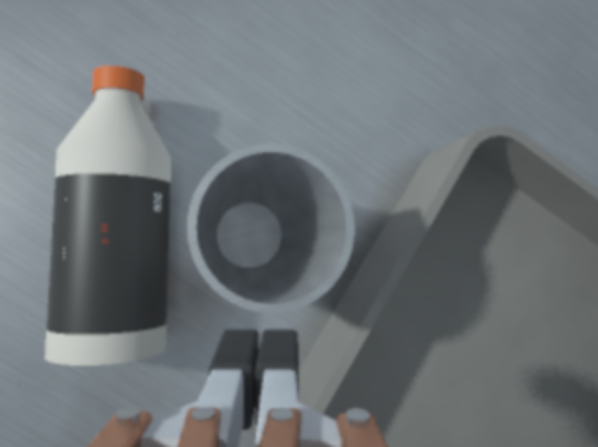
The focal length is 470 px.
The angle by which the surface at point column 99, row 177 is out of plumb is 85 deg.
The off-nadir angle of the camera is 13 deg.
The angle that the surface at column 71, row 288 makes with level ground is 27 deg.
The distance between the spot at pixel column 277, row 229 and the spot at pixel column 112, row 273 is 0.118 meters.
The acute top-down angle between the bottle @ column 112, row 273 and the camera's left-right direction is 90 deg.
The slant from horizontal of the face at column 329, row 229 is 88 deg.
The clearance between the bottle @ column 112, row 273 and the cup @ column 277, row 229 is 0.017 meters.
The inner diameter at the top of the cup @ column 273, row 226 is 0.071 meters.
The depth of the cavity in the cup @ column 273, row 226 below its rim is 0.105 meters.
